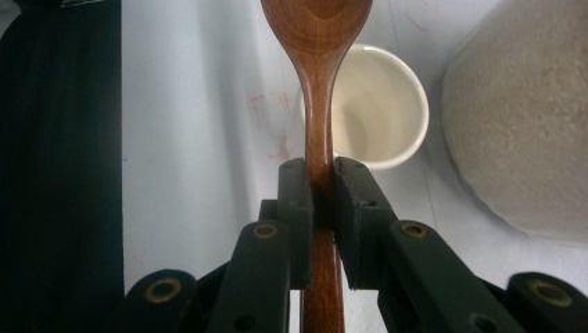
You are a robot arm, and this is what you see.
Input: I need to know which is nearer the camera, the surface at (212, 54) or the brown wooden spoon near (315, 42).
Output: the brown wooden spoon near (315, 42)
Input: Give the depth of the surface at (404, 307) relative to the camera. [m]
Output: ~0.062 m
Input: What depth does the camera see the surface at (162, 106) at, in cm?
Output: ~19.8 cm
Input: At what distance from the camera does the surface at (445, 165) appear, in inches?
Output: ~8.6 in
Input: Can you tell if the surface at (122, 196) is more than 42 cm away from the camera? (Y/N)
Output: N
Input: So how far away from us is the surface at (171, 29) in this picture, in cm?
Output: ~21.0 cm
